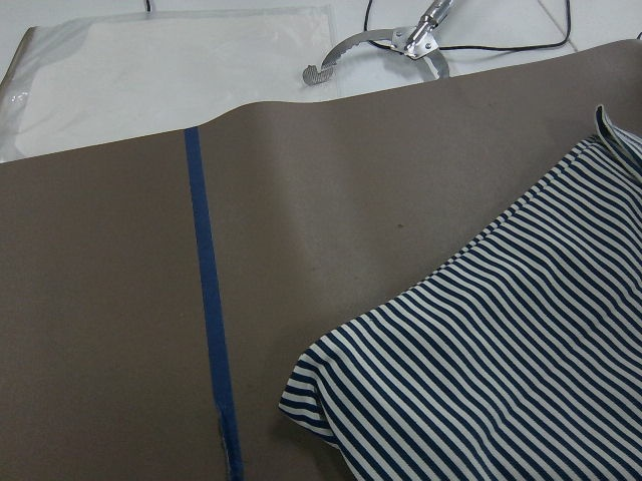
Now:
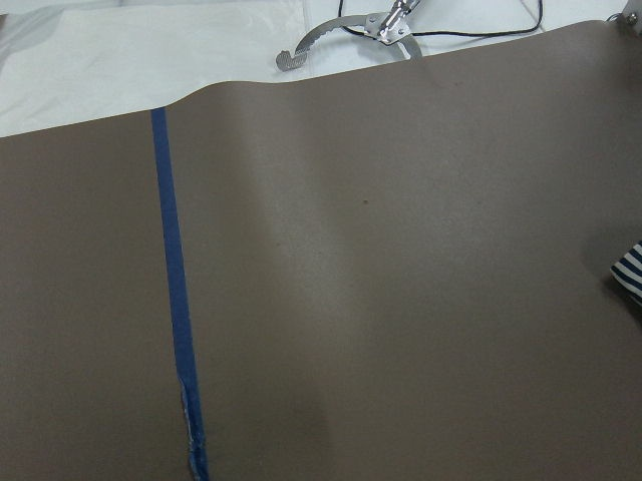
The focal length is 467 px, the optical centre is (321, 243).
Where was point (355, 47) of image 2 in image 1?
[381, 61]
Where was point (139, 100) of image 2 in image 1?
[167, 115]
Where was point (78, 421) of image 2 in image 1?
[117, 447]
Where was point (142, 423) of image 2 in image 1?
[180, 450]
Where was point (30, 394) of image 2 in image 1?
[69, 418]
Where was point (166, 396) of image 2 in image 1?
[203, 423]
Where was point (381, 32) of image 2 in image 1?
[408, 46]
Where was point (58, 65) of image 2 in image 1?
[87, 79]
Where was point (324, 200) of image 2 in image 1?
[358, 224]
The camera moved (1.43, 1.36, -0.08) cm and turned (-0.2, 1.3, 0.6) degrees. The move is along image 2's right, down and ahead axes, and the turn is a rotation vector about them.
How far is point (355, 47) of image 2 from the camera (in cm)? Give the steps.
In image 1: (381, 61)
Lens distortion: small
Without the rotation = (381, 61) rotated by (0.2, -1.3, -0.6) degrees = (368, 59)
Parallax in x = 368 − 355 = 13 px
Pixels from centre = 368 − 321 = 47 px
Depth = (focal length × move right − pixels from centre × move ahead) ÷ parallax = (467 × 1.43 − 47 × (-0.08)) ÷ 13 = (667.81 − (-3.76)) ÷ 13 = 671.57 ÷ 13 = 51.7 cm
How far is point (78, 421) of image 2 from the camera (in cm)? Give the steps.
In image 1: (117, 447)
Lens distortion: small
Without the rotation = (117, 447) rotated by (0.2, -1.3, -0.6) degrees = (107, 449)
Parallax in x = 107 − 78 = 29 px
Pixels from centre = 107 − 321 = -214 px
Depth = (focal length × move right − pixels from centre × move ahead) ÷ parallax = (467 × 1.43 − (-214) × (-0.08)) ÷ 29 = (667.81 − 17.12) ÷ 29 = 650.69 ÷ 29 = 22.4 cm
